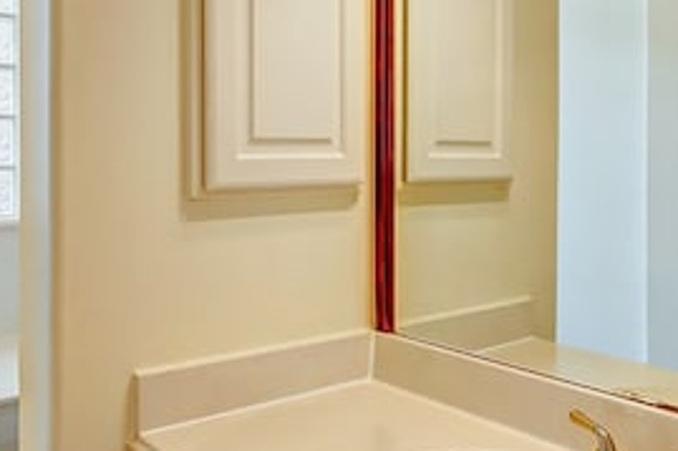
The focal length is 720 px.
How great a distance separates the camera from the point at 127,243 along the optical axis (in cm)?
105

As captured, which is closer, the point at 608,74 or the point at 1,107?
the point at 608,74

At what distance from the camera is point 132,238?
3.44ft

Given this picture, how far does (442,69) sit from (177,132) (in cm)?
50

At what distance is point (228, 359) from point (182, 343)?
3.3 inches

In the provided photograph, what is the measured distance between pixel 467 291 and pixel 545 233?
0.17 m

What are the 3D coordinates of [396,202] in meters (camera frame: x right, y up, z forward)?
(0.10, 0.05, 1.34)

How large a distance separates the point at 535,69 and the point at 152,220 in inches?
26.0

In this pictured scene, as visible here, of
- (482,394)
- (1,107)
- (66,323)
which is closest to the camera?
(66,323)

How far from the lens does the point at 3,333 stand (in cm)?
225

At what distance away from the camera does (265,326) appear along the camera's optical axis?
4.00 feet

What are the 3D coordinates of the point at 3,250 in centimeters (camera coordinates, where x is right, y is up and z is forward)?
(-107, -7, 225)

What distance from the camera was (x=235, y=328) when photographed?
118 cm

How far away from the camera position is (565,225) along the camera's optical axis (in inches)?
46.1

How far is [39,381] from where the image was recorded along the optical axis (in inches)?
41.2

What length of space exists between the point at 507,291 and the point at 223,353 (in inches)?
19.0

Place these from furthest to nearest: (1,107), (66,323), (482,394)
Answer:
(1,107), (482,394), (66,323)

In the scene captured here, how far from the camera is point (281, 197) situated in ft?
4.00

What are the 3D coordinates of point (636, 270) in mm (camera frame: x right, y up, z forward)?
(419, -58, 1074)

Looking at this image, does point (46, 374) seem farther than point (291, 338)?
No

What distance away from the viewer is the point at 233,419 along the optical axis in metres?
1.15

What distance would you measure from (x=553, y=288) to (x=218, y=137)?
22.7 inches

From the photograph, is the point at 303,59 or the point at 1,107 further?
the point at 1,107
